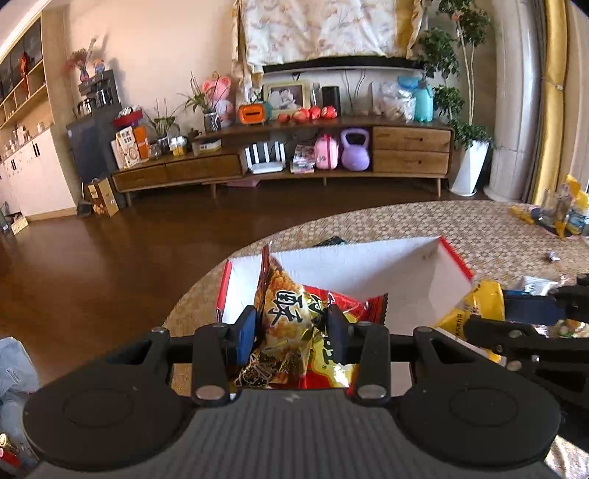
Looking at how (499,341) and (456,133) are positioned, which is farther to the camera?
(456,133)

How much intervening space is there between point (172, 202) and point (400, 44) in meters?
1.999

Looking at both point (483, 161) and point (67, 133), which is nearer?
point (483, 161)

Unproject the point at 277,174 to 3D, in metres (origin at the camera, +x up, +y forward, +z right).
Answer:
(0.469, 1.777, -0.092)

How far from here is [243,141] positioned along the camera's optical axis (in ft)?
5.771

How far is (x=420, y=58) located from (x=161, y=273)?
198.2 cm

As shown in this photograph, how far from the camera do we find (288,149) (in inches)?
72.41

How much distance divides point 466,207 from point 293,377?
63.6cm

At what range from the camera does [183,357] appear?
0.294ft

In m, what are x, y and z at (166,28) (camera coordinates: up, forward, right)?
(1.667, 1.459, -0.965)

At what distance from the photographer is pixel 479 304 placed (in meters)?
0.136

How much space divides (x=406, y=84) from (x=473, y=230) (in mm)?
1473

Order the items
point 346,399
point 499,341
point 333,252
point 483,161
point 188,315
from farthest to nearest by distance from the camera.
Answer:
point 483,161 → point 188,315 → point 333,252 → point 499,341 → point 346,399

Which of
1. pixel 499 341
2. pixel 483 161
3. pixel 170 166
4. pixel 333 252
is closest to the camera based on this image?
pixel 499 341

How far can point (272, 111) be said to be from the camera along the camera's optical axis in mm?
1705

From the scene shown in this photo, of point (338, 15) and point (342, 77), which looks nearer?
point (338, 15)

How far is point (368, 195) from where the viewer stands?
5.616 feet

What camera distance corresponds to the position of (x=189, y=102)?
5.572 feet

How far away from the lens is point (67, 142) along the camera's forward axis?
1.876 metres

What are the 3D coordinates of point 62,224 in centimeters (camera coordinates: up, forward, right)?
(21.2, 208.2, -234.4)

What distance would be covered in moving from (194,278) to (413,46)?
1.862 meters

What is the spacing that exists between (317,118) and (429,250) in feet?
5.016

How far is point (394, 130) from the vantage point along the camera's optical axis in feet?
4.714
